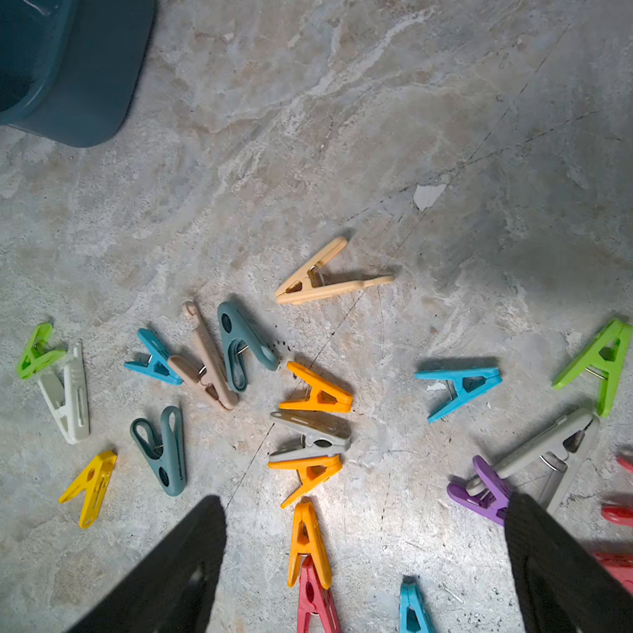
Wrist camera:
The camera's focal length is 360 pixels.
Q1. If paint floods the photo upward from the bottom, does the orange pin at (316, 394) stay clear of it longer than the beige pin at (301, 279)?
(A) yes
(B) no
A1. (B) no

Q2. After mirroring the image left-to-right, which would appear higher, the beige pin at (301, 279) or the orange pin at (316, 394)?
(A) the orange pin
(B) the beige pin
A2. (B) the beige pin

